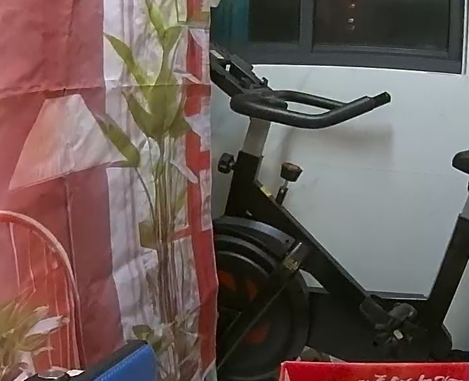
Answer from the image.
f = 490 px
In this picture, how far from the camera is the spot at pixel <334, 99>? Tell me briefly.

The distance between the lens and the spot at pixel <334, 99> is 144.5 centimetres.

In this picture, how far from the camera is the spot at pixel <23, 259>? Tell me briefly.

The distance between the lens and the spot at pixel <23, 259> is 65.6 centimetres.

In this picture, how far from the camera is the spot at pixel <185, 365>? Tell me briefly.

The distance between the lens and the spot at pixel <185, 365> is 111.9 centimetres.

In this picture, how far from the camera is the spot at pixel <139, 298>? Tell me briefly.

The distance between the lens and the spot at pixel <139, 298> is 95.5 centimetres.

